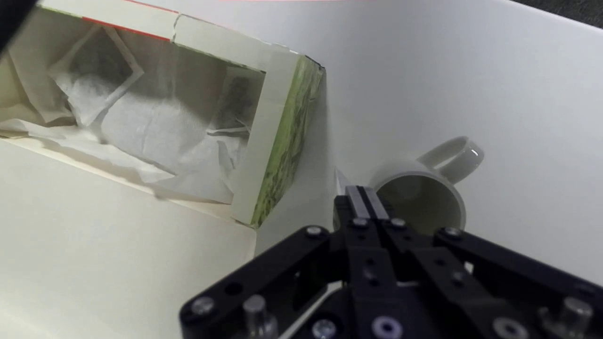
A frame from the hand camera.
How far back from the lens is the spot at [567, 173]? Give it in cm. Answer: The spot at [567, 173] sits about 31.7cm away.
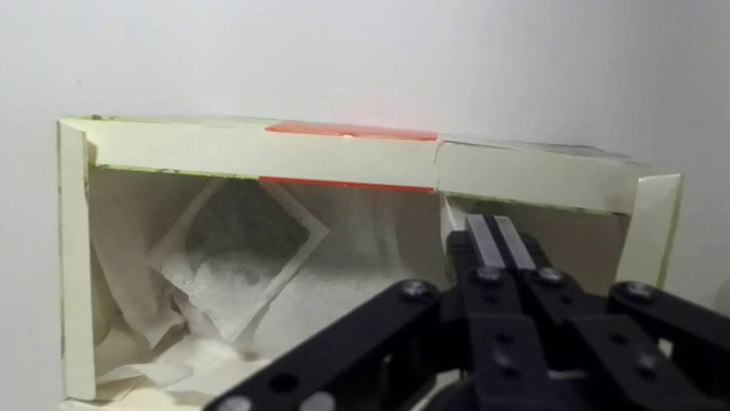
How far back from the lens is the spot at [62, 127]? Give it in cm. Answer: The spot at [62, 127] sits about 23.1cm away.
